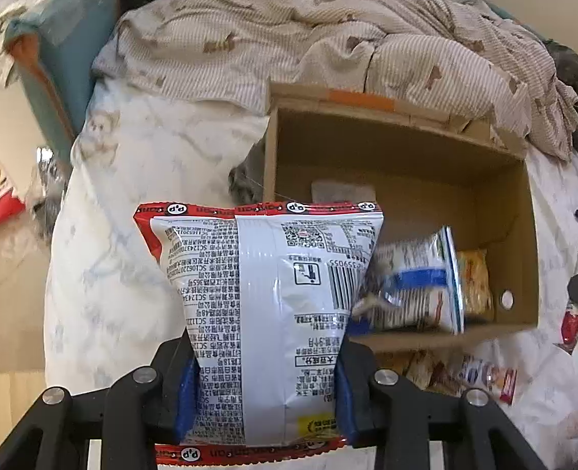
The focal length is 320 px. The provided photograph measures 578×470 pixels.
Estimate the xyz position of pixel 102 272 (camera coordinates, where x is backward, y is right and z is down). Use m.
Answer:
(-0.292, -0.198, 0.041)

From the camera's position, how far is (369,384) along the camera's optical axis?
7.6 cm

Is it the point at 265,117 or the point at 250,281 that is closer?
the point at 250,281

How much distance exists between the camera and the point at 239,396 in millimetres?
80

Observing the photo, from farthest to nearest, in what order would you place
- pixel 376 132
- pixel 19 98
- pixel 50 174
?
pixel 50 174, pixel 19 98, pixel 376 132

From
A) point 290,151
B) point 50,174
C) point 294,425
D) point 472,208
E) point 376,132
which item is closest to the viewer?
point 294,425

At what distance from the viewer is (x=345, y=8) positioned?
0.51 m

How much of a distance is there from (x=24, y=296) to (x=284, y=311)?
98.3cm

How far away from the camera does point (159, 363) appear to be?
7.8 centimetres

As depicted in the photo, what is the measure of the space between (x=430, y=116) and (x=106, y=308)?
49.3 centimetres

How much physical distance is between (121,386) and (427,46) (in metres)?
0.59

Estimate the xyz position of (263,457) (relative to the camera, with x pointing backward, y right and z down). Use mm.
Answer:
(-87, -7, 75)

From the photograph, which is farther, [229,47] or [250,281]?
[229,47]

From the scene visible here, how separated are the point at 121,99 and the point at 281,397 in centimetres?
53.9

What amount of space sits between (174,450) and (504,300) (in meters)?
0.35

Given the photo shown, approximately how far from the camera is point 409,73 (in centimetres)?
45.5

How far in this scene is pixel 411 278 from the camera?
0.27 metres

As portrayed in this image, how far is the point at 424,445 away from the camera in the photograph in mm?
51

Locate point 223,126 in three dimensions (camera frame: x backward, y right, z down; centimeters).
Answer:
(-44.9, -9.8, -16.5)

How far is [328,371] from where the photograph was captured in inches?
3.35

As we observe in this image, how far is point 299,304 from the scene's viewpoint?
89 millimetres

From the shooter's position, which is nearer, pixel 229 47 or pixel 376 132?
pixel 376 132

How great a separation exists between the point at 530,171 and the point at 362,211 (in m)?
0.56
